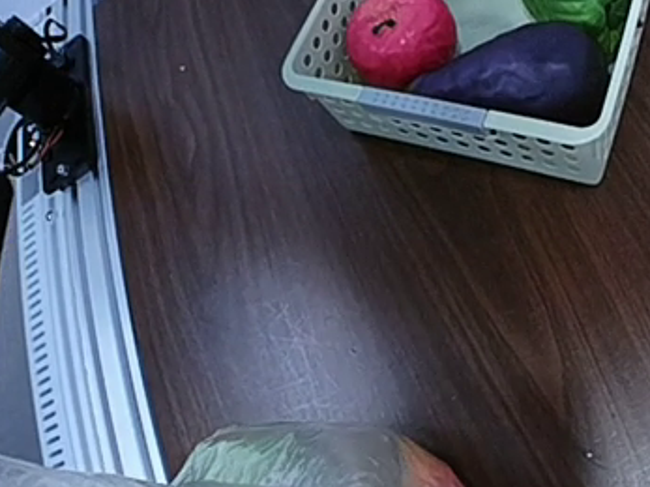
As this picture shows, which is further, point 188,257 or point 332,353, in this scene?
point 188,257

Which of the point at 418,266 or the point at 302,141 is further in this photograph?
the point at 302,141

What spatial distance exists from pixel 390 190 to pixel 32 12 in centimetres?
61.8

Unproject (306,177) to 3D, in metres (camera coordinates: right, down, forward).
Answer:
(-0.014, -0.049, 0.467)

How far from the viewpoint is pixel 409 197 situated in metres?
0.425

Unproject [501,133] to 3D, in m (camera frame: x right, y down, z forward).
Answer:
(0.095, -0.059, 0.331)

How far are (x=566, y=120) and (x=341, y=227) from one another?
0.171m

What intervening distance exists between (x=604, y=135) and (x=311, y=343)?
0.745 ft

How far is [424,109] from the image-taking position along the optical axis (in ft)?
1.130

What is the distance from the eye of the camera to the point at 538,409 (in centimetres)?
34.1

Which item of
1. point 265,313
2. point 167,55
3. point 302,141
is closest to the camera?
point 265,313

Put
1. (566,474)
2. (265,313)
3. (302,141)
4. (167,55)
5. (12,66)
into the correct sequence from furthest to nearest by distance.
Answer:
(167,55), (12,66), (302,141), (265,313), (566,474)

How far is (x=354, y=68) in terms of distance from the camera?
1.367ft

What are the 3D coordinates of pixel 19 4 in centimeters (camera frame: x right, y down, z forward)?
(-41.5, -31.6, 74.9)

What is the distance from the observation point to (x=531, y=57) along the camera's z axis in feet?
1.117

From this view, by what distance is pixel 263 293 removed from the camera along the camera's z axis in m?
0.448

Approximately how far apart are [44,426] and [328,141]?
34.0 cm

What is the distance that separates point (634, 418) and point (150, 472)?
0.333 metres

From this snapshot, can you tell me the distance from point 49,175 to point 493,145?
17.33 inches

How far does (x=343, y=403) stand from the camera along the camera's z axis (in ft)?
1.294

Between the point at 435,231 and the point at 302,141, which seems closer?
the point at 435,231

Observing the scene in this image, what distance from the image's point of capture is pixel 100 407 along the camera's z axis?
0.479 meters

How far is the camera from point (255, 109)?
0.513 m
